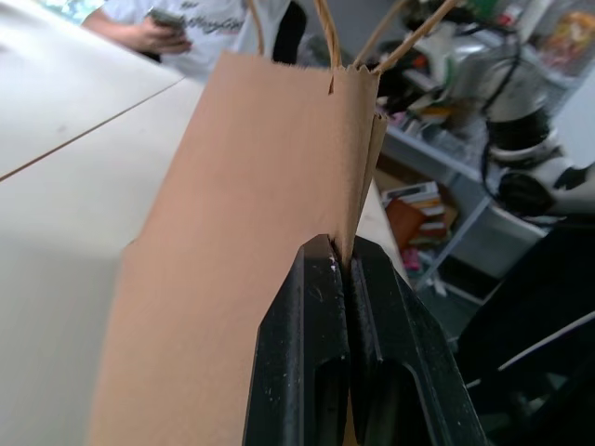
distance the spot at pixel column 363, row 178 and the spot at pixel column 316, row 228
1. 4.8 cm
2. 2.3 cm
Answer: 2
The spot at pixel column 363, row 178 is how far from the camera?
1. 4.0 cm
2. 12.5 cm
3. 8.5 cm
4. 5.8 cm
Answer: 3
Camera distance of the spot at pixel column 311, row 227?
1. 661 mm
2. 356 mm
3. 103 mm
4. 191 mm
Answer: 3
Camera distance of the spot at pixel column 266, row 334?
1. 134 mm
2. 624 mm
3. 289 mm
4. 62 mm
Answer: 4
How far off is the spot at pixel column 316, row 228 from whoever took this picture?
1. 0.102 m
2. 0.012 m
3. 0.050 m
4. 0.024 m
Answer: 1
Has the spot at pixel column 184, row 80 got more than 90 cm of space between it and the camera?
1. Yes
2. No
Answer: 2
